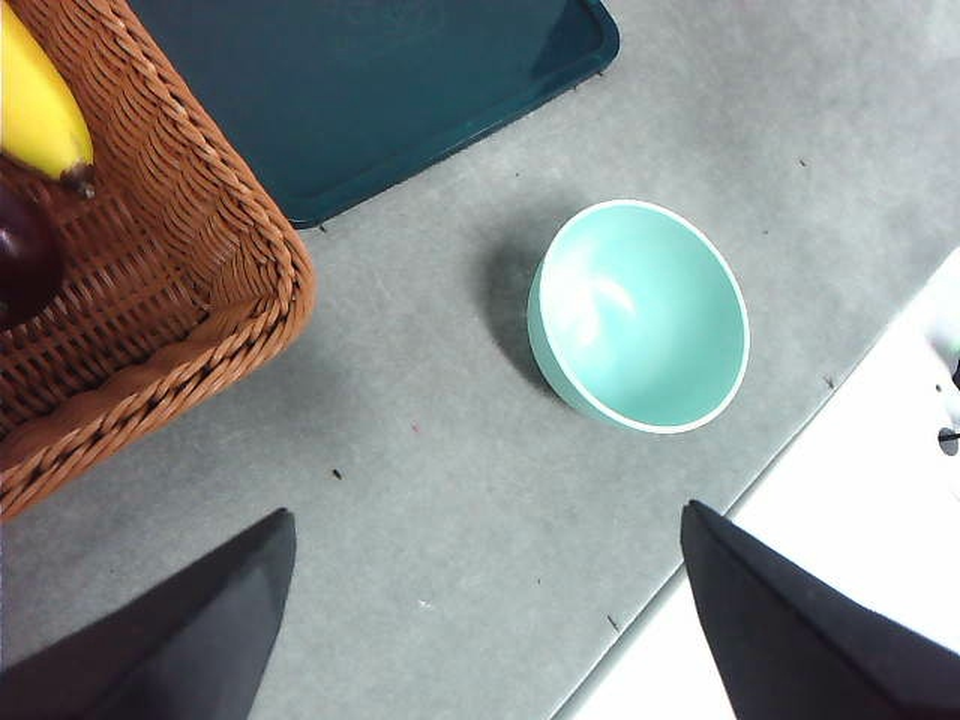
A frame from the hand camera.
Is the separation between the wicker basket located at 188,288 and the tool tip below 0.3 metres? Yes.
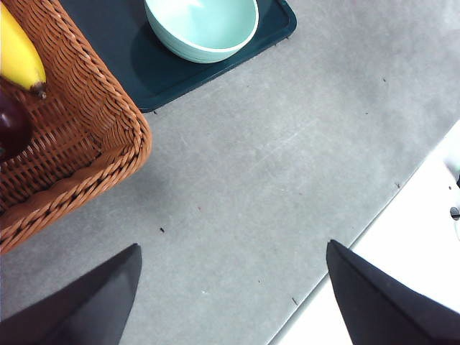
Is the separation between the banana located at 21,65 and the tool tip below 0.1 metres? No.
